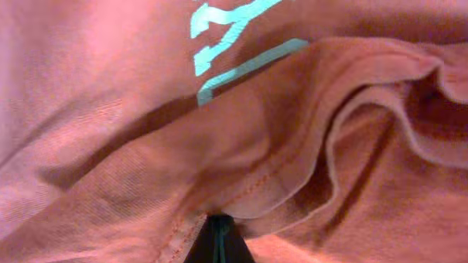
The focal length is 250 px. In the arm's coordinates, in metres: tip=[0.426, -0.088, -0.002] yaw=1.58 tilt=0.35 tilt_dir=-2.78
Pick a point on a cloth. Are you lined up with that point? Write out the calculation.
Cloth: at (319, 153)
Going straight down, the gripper lands at: (222, 221)
Error right in the image: about 0.036 m
Error up in the image: about 0.029 m
Image right, in the arm's axes = (cos(yaw), sin(yaw)) = (cos(1.58), sin(1.58)) = (-0.009, 1.000)
Image up, in the arm's axes = (-sin(yaw), cos(yaw)) = (-1.000, -0.009)
Move = error right * image right + error up * image up = 0.036 * (-0.009, 1.000) + 0.029 * (-1.000, -0.009) = (-0.029, 0.036) m
Goal = tip + move = (0.426, -0.088) + (-0.029, 0.036) = (0.397, -0.052) m
Distance to move = sqrt((-0.029)^2 + 0.036^2) = 0.046 m
Lined up (within 0.02 m)? 0.046 >= 0.02, so no
